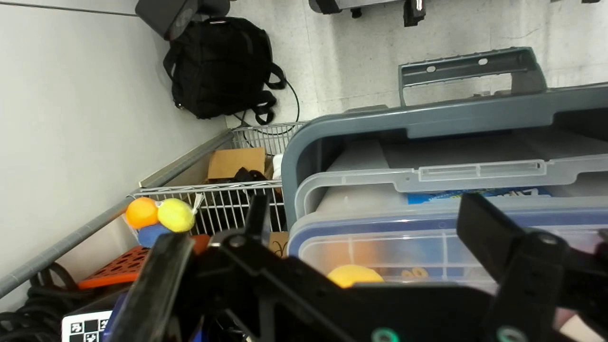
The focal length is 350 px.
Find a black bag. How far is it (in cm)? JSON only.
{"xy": [220, 52], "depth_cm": 111.1}
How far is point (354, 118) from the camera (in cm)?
36.8
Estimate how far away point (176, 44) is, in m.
1.082
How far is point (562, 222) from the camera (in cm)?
28.7
